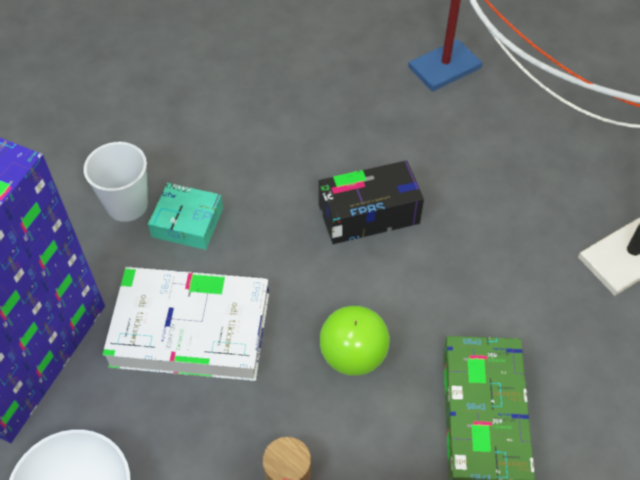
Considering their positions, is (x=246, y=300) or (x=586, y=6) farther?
(x=586, y=6)

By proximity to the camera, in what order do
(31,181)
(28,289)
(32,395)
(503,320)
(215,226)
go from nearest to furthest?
(31,181)
(28,289)
(32,395)
(503,320)
(215,226)

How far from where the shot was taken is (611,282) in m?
1.10

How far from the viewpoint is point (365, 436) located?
3.276 ft

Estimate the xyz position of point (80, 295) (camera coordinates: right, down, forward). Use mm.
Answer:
(-280, 65, 1022)

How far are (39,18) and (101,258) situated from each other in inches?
18.97

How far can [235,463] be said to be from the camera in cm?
98.1

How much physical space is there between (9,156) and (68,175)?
1.213 ft

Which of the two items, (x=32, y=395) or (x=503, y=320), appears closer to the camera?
(x=32, y=395)

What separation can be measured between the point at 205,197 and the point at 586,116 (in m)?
0.57

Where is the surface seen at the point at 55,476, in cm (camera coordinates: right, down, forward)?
(-29.2, 26.1, 96.3)

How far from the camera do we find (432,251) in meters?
1.14

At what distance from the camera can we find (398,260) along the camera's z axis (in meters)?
1.13

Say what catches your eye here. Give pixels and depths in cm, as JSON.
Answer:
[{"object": "box", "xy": [370, 202], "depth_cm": 111.4}, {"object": "cup", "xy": [119, 173], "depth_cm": 117.0}]

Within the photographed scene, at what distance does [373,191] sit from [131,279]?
32.5cm

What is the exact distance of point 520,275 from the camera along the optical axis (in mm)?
1119

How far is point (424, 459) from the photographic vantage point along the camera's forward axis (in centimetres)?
98.3

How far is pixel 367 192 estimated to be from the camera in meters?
1.12
